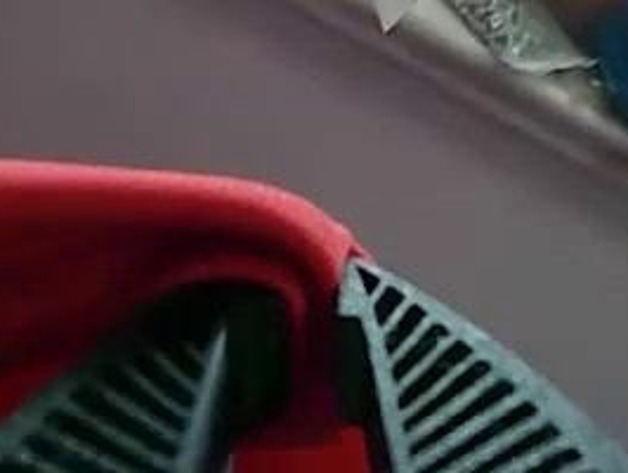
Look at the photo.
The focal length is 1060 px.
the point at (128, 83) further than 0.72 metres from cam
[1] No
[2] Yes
1

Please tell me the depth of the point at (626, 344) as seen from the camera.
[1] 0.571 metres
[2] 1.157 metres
1

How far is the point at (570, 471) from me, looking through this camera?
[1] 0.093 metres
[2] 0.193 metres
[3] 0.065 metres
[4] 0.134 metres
1

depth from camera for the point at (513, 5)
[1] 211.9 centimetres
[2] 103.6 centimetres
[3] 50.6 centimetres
3

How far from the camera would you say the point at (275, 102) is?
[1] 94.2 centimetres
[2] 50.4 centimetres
2

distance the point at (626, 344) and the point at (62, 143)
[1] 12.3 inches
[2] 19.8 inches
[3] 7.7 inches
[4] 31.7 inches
1

